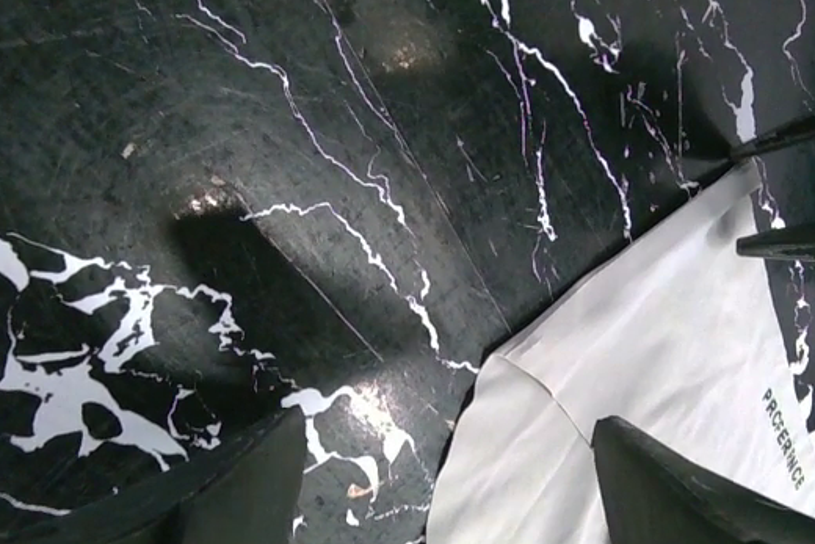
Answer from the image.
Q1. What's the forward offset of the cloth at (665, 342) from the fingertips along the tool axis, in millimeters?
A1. 68 millimeters

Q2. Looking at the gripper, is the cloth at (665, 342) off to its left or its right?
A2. Right

